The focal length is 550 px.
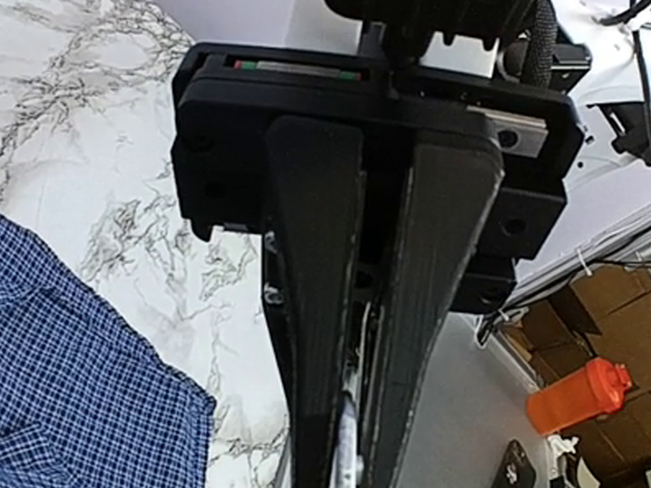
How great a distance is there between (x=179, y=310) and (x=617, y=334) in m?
2.29

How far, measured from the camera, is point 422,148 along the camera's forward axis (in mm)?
111

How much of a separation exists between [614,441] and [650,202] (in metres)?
2.43

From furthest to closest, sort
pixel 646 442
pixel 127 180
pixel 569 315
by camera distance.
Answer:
1. pixel 646 442
2. pixel 569 315
3. pixel 127 180

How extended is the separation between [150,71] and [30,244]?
0.961 ft

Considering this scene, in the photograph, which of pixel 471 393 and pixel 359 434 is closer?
pixel 359 434

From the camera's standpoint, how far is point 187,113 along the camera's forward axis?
0.384 feet

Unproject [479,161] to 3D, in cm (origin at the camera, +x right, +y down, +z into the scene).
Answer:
(3.2, -1.7, 11.1)

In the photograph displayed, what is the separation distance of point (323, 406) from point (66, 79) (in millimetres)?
470

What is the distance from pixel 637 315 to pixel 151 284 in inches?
90.04

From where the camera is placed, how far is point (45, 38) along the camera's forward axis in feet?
1.51

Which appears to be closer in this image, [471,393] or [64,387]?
[64,387]

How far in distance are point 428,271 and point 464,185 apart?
2.0 cm

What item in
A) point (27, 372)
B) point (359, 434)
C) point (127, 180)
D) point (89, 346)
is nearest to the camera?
point (359, 434)

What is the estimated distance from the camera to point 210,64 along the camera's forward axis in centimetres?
12.4

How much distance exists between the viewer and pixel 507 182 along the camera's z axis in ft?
0.46

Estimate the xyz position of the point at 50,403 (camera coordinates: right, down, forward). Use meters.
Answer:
(-0.168, 0.095, 0.299)

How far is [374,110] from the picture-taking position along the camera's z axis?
0.381ft

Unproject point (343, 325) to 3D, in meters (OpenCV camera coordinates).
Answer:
(0.003, 0.015, 0.099)

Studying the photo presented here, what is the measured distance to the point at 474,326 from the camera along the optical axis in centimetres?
85.0

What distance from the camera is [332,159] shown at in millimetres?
109

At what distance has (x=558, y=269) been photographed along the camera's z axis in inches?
31.05
